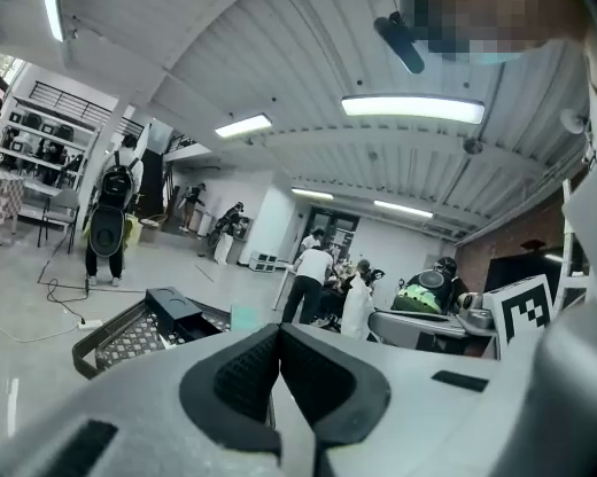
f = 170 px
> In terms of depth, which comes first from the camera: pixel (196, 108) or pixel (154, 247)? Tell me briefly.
Pixel (196, 108).
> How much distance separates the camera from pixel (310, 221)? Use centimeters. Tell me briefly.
It's roughly 610cm from the lens.
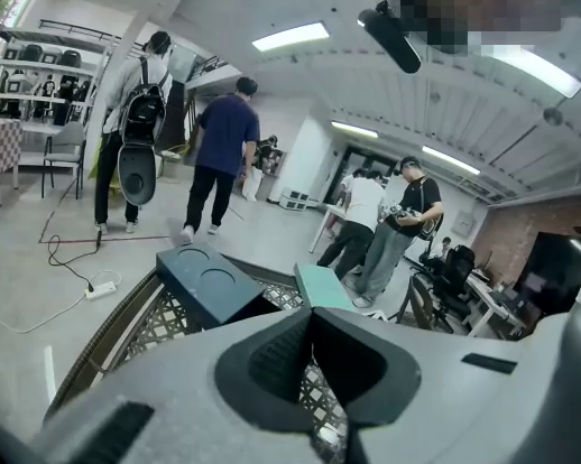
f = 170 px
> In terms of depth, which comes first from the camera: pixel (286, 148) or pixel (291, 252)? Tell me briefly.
Pixel (291, 252).
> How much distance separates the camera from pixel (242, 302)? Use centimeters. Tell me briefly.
It's roughly 36cm from the lens.
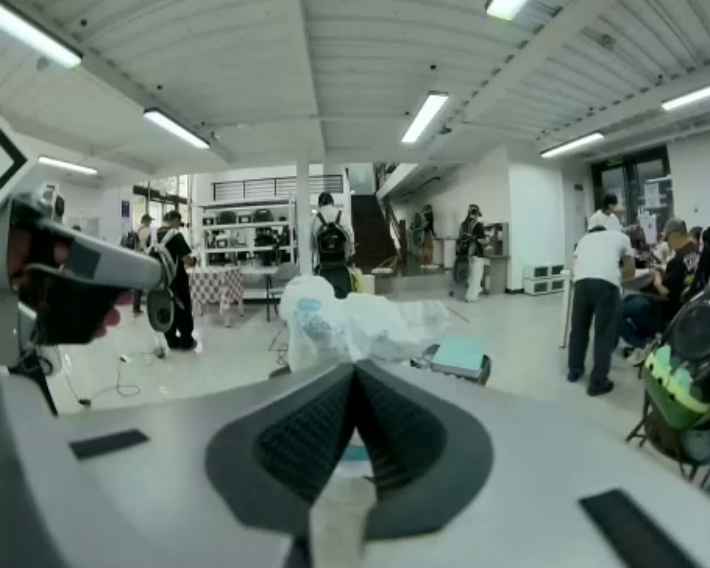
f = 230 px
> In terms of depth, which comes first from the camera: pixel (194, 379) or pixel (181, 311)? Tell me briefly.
Pixel (194, 379).
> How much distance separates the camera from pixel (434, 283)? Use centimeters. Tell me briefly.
It's roughly 489cm from the lens.
